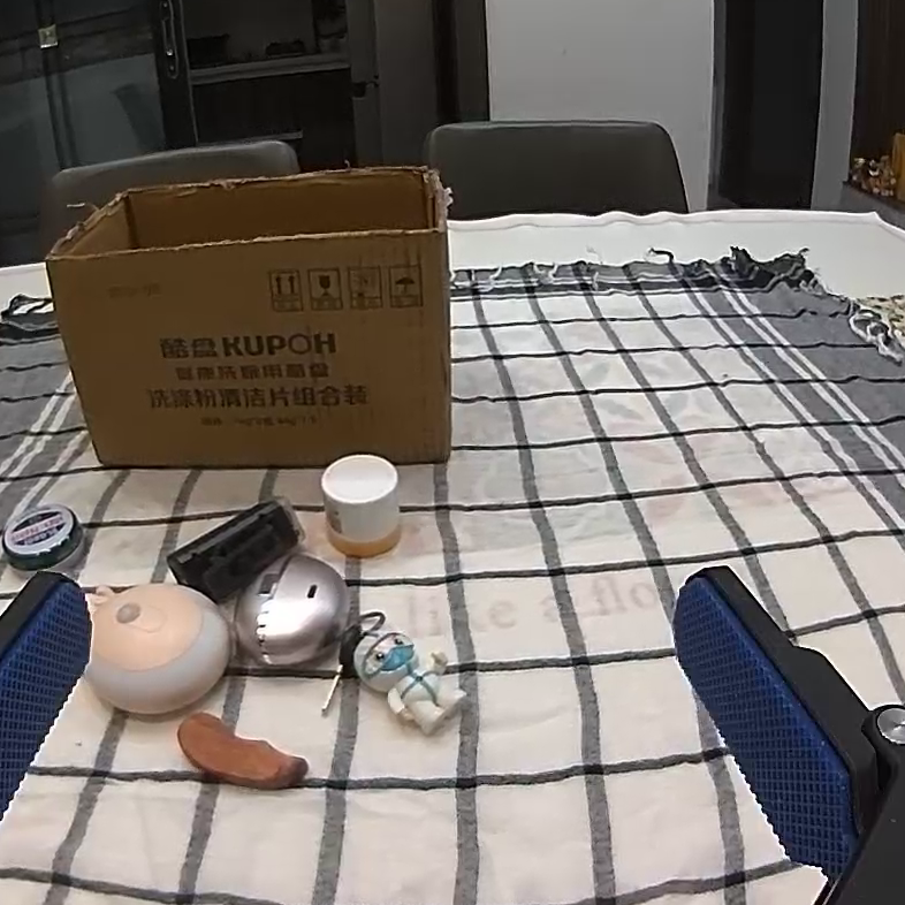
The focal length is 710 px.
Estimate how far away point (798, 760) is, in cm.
6.3
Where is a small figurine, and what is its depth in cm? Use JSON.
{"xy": [371, 652], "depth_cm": 28.1}
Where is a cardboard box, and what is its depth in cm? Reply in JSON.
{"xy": [275, 319], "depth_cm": 38.4}
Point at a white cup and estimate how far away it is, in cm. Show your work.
Position in the image: (358, 485)
Endpoints: (356, 455), (367, 555)
Span in the image = sqrt((367 - 356)^2 + (555 - 455)^2) = 101 px
Actual span: about 5.3 cm
Depth = focal length * actual span / span in the image = 710 * 5.3 / 101 = 37.3 cm
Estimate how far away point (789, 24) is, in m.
2.600
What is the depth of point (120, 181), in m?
0.882
